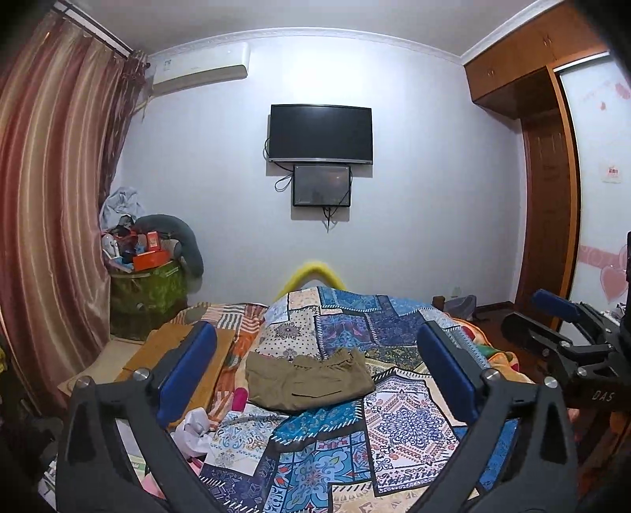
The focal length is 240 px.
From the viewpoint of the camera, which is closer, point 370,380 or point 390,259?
point 370,380

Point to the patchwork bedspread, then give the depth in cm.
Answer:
(402, 426), 35.5 cm

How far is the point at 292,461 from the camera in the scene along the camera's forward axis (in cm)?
33.8

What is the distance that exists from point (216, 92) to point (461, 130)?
6.804 ft

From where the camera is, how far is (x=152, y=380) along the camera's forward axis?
67mm

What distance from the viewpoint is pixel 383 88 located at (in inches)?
61.18

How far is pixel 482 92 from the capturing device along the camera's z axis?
140.9cm

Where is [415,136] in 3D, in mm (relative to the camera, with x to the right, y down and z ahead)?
(779, -933, 1650)

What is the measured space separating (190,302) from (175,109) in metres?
1.60

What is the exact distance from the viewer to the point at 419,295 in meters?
1.92

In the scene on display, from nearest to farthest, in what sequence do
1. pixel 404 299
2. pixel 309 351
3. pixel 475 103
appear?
pixel 309 351 → pixel 404 299 → pixel 475 103

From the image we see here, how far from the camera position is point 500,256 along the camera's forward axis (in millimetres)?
1930

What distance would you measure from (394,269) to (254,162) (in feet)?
4.37

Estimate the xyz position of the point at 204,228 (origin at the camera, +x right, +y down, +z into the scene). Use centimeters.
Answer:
(-83.7, -19.0, 165.9)

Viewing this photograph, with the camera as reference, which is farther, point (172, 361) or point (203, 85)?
point (203, 85)

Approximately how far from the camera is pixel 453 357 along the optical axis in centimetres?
8.2

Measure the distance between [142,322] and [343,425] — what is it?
1535 millimetres

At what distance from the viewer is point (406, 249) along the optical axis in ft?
5.97

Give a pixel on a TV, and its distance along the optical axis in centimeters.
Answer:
[320, 133], 154.1 centimeters

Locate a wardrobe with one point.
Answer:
(548, 178)
